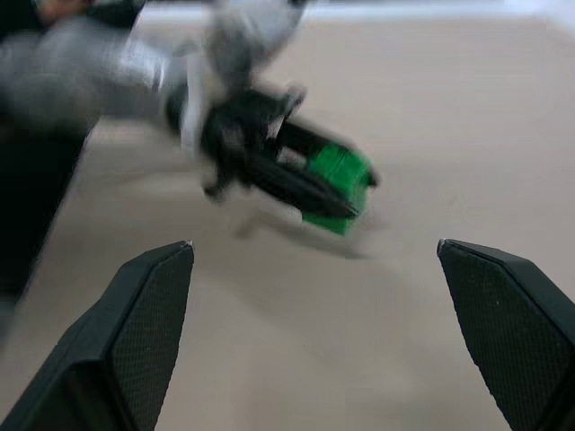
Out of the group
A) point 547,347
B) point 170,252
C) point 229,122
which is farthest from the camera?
point 229,122

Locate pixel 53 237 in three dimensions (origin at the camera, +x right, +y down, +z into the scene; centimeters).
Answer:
(-17.1, 1.7, 26.2)

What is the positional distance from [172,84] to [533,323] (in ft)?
0.795

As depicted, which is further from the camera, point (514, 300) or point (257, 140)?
point (257, 140)

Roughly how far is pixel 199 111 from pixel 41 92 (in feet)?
0.400

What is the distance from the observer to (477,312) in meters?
0.083

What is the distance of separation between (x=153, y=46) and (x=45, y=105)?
91 mm

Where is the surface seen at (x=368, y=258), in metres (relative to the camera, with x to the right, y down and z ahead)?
(0.059, 0.029, 0.241)

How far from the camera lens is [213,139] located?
9.14 inches

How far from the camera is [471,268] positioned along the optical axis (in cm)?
8.6

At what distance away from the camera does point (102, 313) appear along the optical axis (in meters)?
0.064

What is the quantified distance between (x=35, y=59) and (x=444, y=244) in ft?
0.958

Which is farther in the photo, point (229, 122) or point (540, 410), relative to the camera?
point (229, 122)

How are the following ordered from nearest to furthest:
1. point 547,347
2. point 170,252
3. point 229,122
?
point 547,347 → point 170,252 → point 229,122

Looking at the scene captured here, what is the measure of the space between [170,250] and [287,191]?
0.452ft

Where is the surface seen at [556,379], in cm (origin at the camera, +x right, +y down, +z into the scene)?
(4.7, 2.8, 6.0)

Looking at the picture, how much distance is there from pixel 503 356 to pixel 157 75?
0.251 m

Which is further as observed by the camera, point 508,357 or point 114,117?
point 114,117

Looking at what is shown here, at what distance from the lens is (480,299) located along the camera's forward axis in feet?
0.268

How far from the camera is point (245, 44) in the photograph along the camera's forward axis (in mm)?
231

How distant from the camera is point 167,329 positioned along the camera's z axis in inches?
3.14

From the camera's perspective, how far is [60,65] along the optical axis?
24.6 centimetres

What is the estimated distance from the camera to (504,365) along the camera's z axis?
0.073 meters
